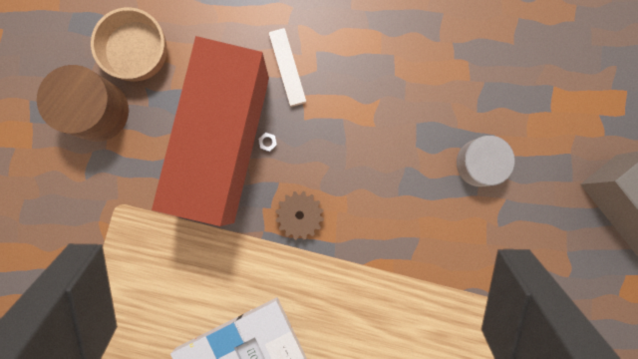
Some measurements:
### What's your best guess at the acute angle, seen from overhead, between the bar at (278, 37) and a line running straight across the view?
74°.

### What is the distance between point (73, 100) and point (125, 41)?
2.8 inches.

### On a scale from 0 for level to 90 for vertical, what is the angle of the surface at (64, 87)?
0°.

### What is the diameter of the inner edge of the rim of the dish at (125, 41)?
2.0 inches.

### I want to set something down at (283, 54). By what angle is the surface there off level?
0°.

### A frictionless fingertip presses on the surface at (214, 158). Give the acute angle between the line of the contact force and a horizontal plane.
90°.

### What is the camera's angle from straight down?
4°.

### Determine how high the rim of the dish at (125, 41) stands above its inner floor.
0.7 inches.

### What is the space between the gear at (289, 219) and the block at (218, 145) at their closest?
1.2 inches.

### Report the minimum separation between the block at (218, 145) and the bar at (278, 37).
0.4 inches.

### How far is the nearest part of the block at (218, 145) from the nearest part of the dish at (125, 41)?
1.3 inches.

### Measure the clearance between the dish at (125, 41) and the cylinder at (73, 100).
0.2 inches.

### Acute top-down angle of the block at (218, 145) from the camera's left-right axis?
77°.

